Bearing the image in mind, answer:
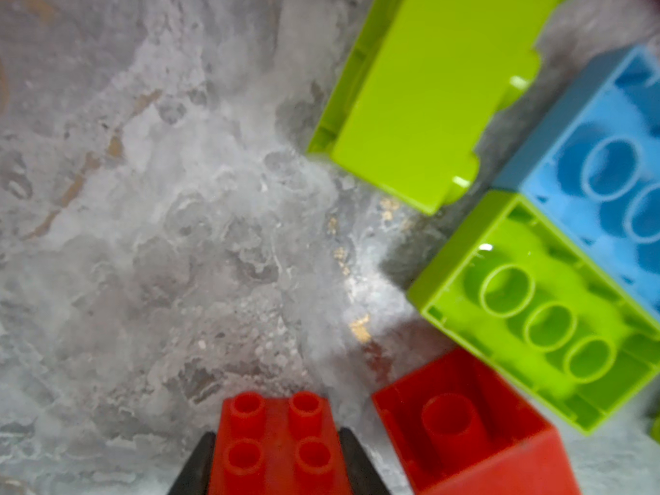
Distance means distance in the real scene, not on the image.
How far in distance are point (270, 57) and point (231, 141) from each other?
1.9 cm

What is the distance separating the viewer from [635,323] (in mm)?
99

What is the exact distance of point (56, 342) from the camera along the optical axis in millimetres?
76

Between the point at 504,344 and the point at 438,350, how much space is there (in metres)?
0.017

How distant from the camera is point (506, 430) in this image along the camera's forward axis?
78 millimetres

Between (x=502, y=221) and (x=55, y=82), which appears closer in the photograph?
(x=55, y=82)

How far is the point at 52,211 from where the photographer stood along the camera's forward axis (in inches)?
2.72

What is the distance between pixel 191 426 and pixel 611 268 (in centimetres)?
11.6

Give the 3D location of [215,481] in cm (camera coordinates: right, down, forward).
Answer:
(-2.6, 4.9, 6.7)

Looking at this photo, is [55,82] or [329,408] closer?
[55,82]

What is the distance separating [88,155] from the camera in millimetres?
68

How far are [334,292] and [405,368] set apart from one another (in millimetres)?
33

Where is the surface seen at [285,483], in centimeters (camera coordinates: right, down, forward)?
(-1.0, 4.9, 6.9)

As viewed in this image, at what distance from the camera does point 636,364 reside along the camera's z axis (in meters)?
0.100

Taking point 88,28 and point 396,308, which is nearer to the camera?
point 88,28

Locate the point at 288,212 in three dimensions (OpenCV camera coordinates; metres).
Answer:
(-0.011, -0.008, 0.081)

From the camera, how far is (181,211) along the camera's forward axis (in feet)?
0.248

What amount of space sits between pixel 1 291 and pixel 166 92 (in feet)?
0.212

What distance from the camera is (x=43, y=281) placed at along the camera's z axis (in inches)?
2.84

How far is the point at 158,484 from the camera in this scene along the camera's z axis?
3.70 inches
